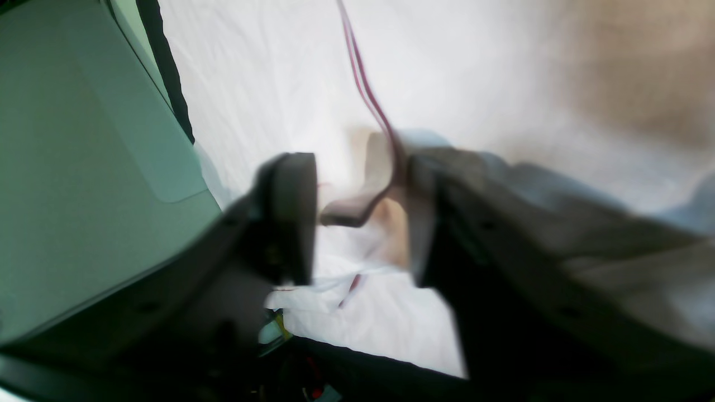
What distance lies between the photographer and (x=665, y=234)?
2.58 inches

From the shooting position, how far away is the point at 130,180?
0.596 metres

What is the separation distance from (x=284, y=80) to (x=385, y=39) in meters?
0.086

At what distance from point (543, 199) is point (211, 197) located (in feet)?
2.257

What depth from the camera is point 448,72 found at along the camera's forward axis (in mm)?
86

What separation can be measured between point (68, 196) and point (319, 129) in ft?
2.066

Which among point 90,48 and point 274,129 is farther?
point 90,48

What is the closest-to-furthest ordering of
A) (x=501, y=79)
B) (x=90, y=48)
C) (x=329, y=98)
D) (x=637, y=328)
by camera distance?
(x=637, y=328) → (x=501, y=79) → (x=329, y=98) → (x=90, y=48)

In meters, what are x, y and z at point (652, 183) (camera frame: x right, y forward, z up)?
(0.061, 0.062, 0.004)

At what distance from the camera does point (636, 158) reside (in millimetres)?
62

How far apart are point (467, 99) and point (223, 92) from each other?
244 mm

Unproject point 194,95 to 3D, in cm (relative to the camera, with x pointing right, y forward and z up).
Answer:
(-19.5, 36.4, 12.6)

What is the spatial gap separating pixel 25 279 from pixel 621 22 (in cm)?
75.6

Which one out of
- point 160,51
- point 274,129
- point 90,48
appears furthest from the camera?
point 90,48

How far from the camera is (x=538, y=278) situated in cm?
6.1

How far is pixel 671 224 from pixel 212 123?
0.391 meters

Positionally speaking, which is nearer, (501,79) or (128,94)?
(501,79)

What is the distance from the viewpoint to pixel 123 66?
62.0cm

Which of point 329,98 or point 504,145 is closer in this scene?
point 504,145

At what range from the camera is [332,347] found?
0.387m

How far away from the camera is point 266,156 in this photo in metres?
0.252

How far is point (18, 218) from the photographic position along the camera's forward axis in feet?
1.650

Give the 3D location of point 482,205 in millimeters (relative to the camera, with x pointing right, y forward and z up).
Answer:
(33, 81, -1)
